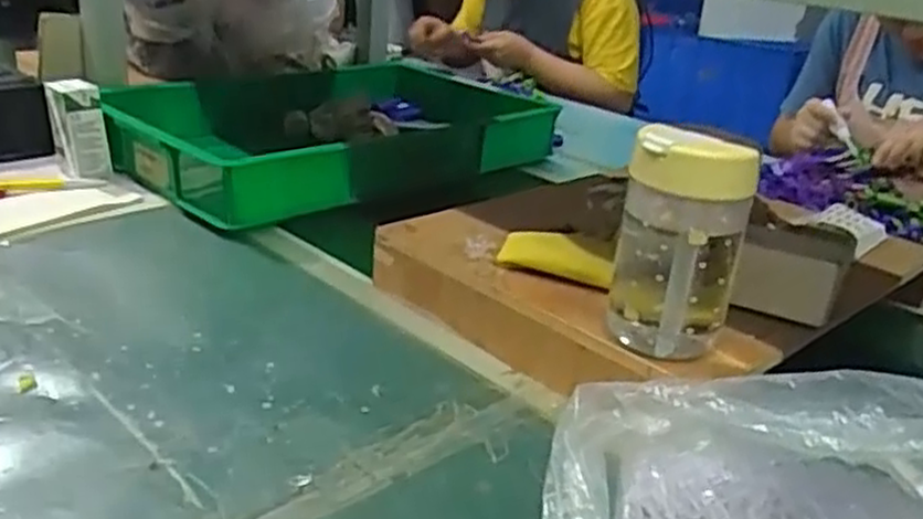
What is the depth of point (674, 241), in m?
0.543
